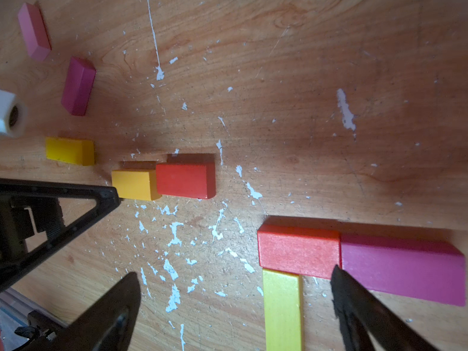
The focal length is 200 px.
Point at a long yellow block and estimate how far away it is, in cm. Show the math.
Position in the image: (282, 284)
Edges: (264, 310), (301, 309)
Size in the image = √((301 - 264)² + (310 - 309)²) = 37 px
Actual size ≈ 3.0 cm
Distance = focal length · actual size / size in the image = 200 · 3.0 / 37 = 16.2 cm
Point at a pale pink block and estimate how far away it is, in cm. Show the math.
Position in the image: (30, 18)
Edges: (22, 35), (45, 28)
Size in the image = √((45 - 22)² + (35 - 28)²) = 24 px
Actual size ≈ 3.3 cm
Distance = focal length · actual size / size in the image = 200 · 3.3 / 24 = 27.5 cm
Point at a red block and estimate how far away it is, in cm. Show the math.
Position in the image: (296, 250)
Edges: (258, 248), (340, 255)
Size in the image = √((340 - 258)² + (255 - 248)²) = 82 px
Actual size ≈ 5.8 cm
Distance = focal length · actual size / size in the image = 200 · 5.8 / 82 = 14.1 cm
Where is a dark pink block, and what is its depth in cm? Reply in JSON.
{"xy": [410, 268], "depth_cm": 11.9}
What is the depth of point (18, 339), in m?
0.456
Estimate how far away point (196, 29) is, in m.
0.183
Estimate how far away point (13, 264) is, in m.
0.123
